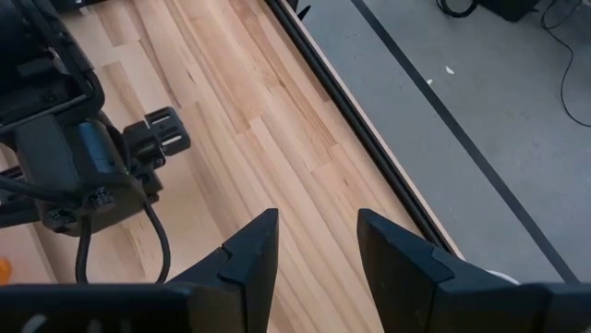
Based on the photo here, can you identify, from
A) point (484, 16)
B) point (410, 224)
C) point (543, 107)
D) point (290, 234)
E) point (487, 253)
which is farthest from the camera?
point (484, 16)

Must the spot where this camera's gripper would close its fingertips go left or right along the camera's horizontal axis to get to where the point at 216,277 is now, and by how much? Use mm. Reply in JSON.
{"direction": "left", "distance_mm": 26}

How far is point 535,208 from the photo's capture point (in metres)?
1.527

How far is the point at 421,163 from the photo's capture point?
150.9 centimetres

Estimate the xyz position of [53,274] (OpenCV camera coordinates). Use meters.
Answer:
(-0.285, 0.125, 0.351)

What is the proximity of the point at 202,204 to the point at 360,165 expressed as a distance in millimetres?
262

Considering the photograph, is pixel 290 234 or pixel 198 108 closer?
pixel 290 234

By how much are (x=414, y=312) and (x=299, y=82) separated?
51.2 cm

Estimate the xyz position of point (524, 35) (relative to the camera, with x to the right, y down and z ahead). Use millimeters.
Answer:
(1515, -873, 1952)

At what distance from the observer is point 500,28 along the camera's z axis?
1.942 metres

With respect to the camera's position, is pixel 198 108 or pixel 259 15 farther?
pixel 259 15

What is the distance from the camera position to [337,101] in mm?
536

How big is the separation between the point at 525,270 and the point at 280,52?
156.7 centimetres

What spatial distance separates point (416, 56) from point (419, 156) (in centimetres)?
64.5

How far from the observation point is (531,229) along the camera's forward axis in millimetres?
1480

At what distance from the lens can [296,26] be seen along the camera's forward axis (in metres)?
0.572

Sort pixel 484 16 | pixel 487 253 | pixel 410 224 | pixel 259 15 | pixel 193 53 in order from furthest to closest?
pixel 484 16, pixel 487 253, pixel 259 15, pixel 193 53, pixel 410 224

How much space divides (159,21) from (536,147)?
1.964 meters

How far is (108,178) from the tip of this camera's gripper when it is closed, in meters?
0.161

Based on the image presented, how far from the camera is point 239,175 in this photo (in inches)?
18.37

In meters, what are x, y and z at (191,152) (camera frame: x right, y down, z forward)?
(-0.159, -0.025, 0.467)

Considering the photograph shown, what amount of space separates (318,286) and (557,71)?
7.661 feet

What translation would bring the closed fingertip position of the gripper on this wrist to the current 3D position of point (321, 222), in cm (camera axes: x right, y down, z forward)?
(3.2, 6.4, 35.4)

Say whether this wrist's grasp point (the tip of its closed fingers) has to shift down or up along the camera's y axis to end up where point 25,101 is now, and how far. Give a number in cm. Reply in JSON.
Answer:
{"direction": "up", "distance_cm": 6.0}

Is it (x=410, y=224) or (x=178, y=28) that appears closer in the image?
(x=410, y=224)

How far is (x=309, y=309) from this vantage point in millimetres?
418

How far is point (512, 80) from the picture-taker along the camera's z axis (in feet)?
5.915
